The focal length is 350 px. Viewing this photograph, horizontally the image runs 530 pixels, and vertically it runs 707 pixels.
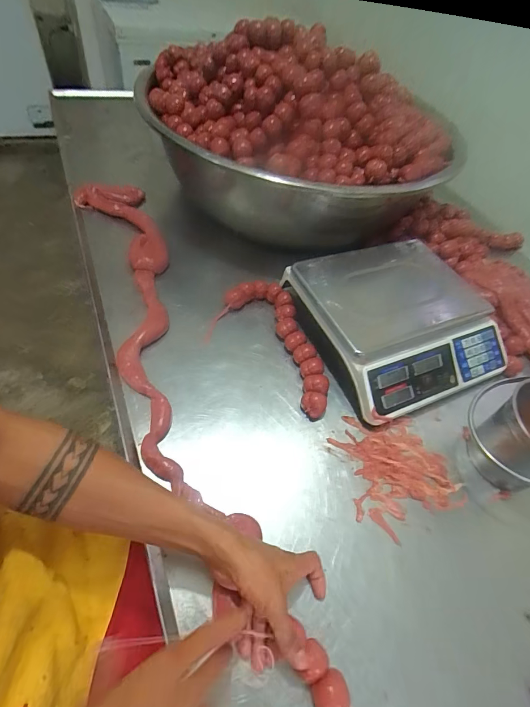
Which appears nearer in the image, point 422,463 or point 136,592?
point 136,592

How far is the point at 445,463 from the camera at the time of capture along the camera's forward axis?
55.4cm

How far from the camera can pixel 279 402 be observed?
58.1 centimetres

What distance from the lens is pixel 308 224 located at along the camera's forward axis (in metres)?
0.719

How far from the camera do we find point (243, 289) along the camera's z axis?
692mm

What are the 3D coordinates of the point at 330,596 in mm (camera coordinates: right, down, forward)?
(81, 298, 433)

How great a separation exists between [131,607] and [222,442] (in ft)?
0.795

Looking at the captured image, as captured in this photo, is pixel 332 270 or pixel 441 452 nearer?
pixel 441 452

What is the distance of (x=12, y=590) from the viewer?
13.23 inches

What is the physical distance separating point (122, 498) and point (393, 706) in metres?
0.376

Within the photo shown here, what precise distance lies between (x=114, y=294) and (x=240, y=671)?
602 mm

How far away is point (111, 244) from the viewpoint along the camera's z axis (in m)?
0.734

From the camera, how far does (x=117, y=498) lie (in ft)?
1.074

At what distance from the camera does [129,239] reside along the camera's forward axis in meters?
0.741

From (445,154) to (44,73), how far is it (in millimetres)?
2032

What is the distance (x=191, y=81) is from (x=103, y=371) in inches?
43.19

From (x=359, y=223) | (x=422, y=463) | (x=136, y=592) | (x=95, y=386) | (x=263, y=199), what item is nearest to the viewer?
(x=136, y=592)

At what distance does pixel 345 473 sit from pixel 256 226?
1.743 feet

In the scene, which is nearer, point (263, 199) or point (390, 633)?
point (390, 633)

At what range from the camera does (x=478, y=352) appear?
24.95 inches

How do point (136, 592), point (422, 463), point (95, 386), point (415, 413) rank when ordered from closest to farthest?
point (136, 592)
point (422, 463)
point (415, 413)
point (95, 386)

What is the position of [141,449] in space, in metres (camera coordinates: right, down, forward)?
(-0.172, 0.134, 0.491)

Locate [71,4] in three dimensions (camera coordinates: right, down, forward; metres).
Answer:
(-0.824, -1.483, 1.497)
